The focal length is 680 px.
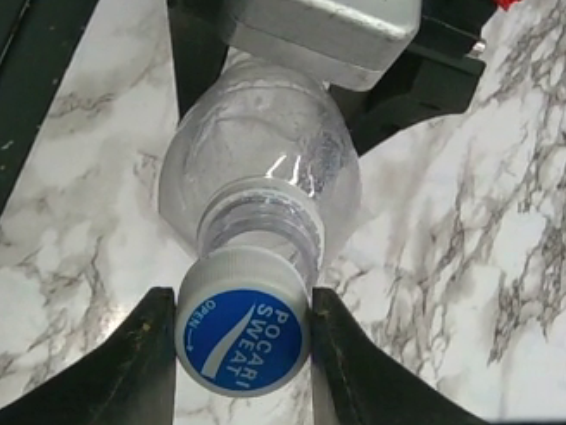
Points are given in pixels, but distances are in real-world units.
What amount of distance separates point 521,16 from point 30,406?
52.7cm

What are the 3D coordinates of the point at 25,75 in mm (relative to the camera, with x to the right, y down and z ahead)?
(-161, -86, 421)

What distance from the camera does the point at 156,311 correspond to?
0.13 meters

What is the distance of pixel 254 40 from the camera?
154 millimetres

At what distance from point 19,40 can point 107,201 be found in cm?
11.3

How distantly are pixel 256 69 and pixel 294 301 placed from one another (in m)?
0.10

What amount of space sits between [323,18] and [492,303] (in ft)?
1.43

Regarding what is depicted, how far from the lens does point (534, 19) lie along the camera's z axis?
21.01 inches

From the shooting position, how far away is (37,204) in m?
0.42

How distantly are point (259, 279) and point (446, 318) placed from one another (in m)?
0.41

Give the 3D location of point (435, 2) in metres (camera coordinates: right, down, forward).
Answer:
(0.034, -0.047, 0.153)

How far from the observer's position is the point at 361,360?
0.10 meters

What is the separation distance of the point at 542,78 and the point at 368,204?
181 millimetres

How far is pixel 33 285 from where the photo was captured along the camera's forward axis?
1.391 ft

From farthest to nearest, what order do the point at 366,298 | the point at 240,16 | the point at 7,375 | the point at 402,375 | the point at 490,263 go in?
the point at 490,263 → the point at 366,298 → the point at 7,375 → the point at 240,16 → the point at 402,375

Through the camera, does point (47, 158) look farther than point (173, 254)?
No

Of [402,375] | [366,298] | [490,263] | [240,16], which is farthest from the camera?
[490,263]

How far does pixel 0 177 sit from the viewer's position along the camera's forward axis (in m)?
0.42

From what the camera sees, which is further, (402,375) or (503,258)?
(503,258)

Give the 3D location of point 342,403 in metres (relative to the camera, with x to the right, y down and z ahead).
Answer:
(0.007, 0.024, 0.085)

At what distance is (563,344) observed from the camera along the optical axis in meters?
0.56

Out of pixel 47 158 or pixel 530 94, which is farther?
pixel 530 94

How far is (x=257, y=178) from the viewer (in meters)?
0.18
